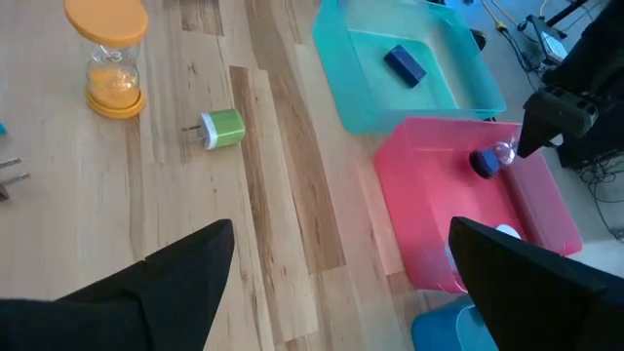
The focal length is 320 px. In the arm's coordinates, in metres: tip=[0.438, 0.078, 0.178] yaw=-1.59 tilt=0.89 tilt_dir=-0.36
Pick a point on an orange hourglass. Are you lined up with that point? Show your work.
Orange hourglass: pixel (115, 53)
Where the gripper would land if lowered vertically: (244, 290)
Offset right in the picture: about -0.120 m
Offset up in the picture: about 0.137 m
Picture right, in the arm's axes = (cos(yaw), sin(yaw)) = (cos(-1.59), sin(-1.59)) = (-0.019, -1.000)
Picture up, in the arm's axes = (-sin(yaw), cos(yaw)) = (1.000, -0.019)
Move = offset right * picture right + offset up * picture up = -0.120 * (-0.019, -1.000) + 0.137 * (1.000, -0.019) = (0.139, 0.117) m
Goal = tip + move = (0.438, 0.078) + (0.139, 0.117) = (0.577, 0.195) m
Distance to move = sqrt(0.139^2 + 0.117^2) = 0.182 m
Lined up (within 0.02 m)? 0.182 >= 0.02, so no
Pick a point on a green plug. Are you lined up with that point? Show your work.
Green plug: pixel (221, 128)
Where the gripper would land if lowered vertically: (244, 290)
Offset right in the picture: about -0.041 m
Offset up in the picture: about 0.131 m
Picture right, in the arm's axes = (cos(yaw), sin(yaw)) = (cos(-1.59), sin(-1.59)) = (-0.019, -1.000)
Picture up, in the arm's axes = (-sin(yaw), cos(yaw)) = (1.000, -0.019)
Move = offset right * picture right + offset up * picture up = -0.041 * (-0.019, -1.000) + 0.131 * (1.000, -0.019) = (0.132, 0.039) m
Goal = tip + move = (0.438, 0.078) + (0.132, 0.039) = (0.570, 0.117) m
Distance to move = sqrt(0.132^2 + 0.039^2) = 0.138 m
Lined up (within 0.02 m)? 0.138 >= 0.02, so no
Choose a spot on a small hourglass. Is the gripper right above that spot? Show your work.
Small hourglass: pixel (487, 161)
Where the gripper would land if lowered vertically: (244, 290)
Offset right in the picture: about 0.319 m
Offset up in the picture: about 0.185 m
Picture right, in the arm's axes = (cos(yaw), sin(yaw)) = (cos(-1.59), sin(-1.59)) = (-0.019, -1.000)
Picture up, in the arm's axes = (-sin(yaw), cos(yaw)) = (1.000, -0.019)
Move = offset right * picture right + offset up * picture up = 0.319 * (-0.019, -1.000) + 0.185 * (1.000, -0.019) = (0.179, -0.323) m
Goal = tip + move = (0.438, 0.078) + (0.179, -0.323) = (0.617, -0.245) m
Distance to move = sqrt(0.179^2 + (-0.323)^2) = 0.369 m
Lined up (within 0.02 m)? 0.369 >= 0.02, so no
